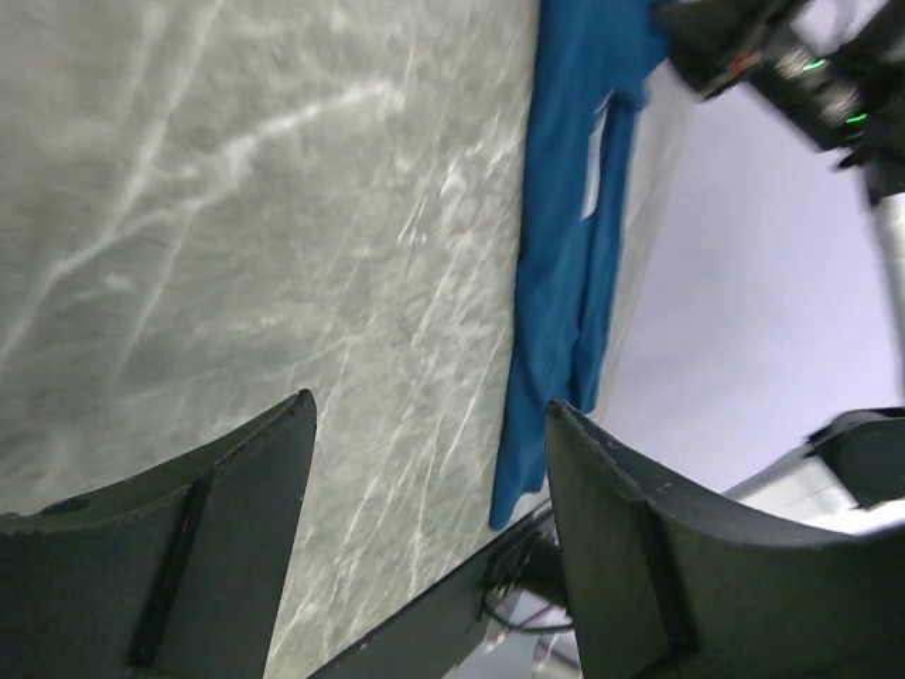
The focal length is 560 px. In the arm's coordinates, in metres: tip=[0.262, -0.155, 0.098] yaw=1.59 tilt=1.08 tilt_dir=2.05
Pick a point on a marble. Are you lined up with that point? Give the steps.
Marble: pixel (259, 197)
Spot straight below the gripper: (210, 330)
Gap right in the image ≈ 0.029 m
Gap up in the image ≈ 0.040 m
Image right, in the arm's axes = (cos(yaw), sin(yaw)) = (cos(1.59), sin(1.59)) = (-0.019, 1.000)
Image up, in the arm's axes = (-sin(yaw), cos(yaw)) = (-1.000, -0.019)
Move = gap right × image right + gap up × image up = 0.029 × (-0.019, 1.000) + 0.040 × (-1.000, -0.019) = (-0.041, 0.028) m
Target = tip + move = (0.262, -0.155) + (-0.041, 0.028) = (0.221, -0.127) m
Length of the move = √((-0.041)² + 0.028²) = 0.050 m
Lined up (within 0.02 m)? 0.050 ≥ 0.02, so no
